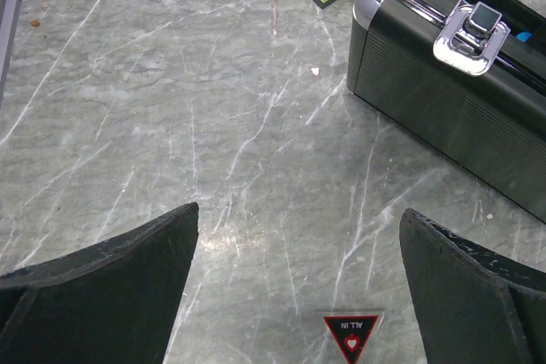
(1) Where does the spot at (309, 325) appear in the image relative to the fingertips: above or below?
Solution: below
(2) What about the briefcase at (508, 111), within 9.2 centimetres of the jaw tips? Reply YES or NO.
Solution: NO
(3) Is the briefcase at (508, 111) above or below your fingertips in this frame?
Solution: above
